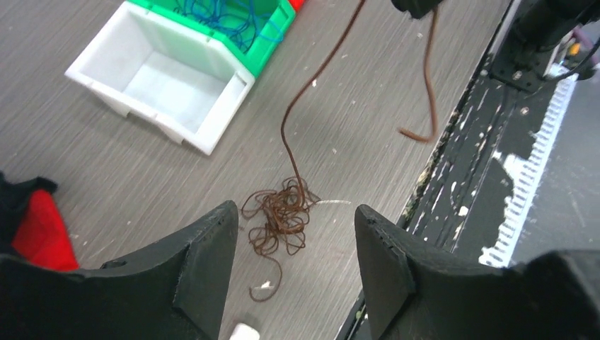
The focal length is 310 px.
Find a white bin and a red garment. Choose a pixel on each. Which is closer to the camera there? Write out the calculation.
White bin: at (163, 72), depth ≈ 43.9 cm
Red garment: at (40, 242), depth ≈ 36.0 cm
Depths: 36.0 < 43.9
Answer: red garment
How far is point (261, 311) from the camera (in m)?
0.355
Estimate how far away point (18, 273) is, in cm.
3.7
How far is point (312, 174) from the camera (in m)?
0.401
